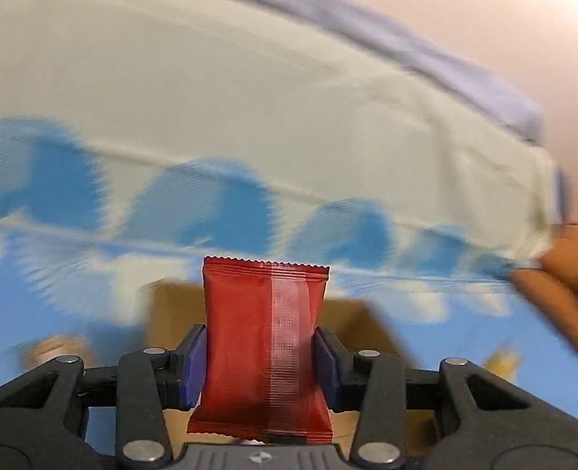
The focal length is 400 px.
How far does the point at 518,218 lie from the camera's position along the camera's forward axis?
3.662ft

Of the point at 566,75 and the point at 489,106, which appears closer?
the point at 489,106

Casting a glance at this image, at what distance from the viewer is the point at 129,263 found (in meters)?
0.565

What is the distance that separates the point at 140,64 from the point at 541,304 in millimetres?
1233

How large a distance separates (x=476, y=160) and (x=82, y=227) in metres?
0.877

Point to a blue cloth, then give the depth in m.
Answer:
[552, 363], 0.818 m

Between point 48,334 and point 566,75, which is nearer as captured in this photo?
point 48,334

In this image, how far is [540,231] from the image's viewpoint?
118.2 cm

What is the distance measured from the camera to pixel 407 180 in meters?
0.815

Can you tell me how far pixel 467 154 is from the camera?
883 millimetres

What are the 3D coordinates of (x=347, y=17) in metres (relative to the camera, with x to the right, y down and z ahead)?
(0.111, -0.395, 0.649)

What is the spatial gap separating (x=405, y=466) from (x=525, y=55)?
4.328 ft

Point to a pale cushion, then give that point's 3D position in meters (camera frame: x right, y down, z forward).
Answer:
(194,94), at (-0.137, -0.206, 0.551)

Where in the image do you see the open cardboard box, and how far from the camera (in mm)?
(360, 325), 506 mm

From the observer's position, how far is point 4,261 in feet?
1.498

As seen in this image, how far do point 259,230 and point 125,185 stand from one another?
24.5 cm

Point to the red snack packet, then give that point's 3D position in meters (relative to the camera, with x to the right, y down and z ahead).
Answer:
[266,347], at (-0.008, 0.041, 0.144)

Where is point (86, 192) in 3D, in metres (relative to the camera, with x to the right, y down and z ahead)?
(-0.289, -0.061, 0.519)

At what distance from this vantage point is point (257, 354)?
0.143m

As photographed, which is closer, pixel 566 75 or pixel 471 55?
pixel 471 55

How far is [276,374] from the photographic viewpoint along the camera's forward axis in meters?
0.140
